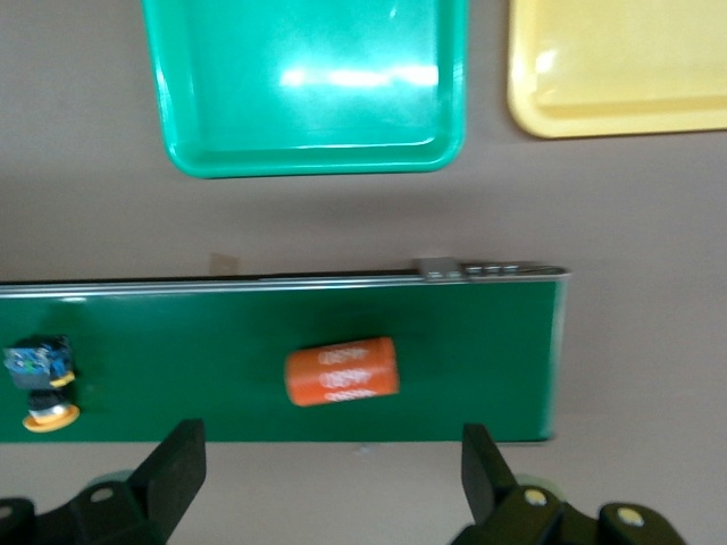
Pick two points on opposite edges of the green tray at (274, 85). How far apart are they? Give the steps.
Real span ≈ 24.8 cm
Edge pixels: (157, 89), (464, 89)
Span in the image = 464 − 157 = 307 px
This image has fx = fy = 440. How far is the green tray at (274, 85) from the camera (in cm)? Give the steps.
Depth = focal length × real span ÷ span in the image = 440 × 24.8 ÷ 307 = 35.5 cm
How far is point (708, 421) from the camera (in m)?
0.447
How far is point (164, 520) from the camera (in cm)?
11.9
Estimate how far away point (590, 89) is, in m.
0.361
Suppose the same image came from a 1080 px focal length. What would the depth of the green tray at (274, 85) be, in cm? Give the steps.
Depth = focal length × real span ÷ span in the image = 1080 × 24.8 ÷ 307 = 87.2 cm
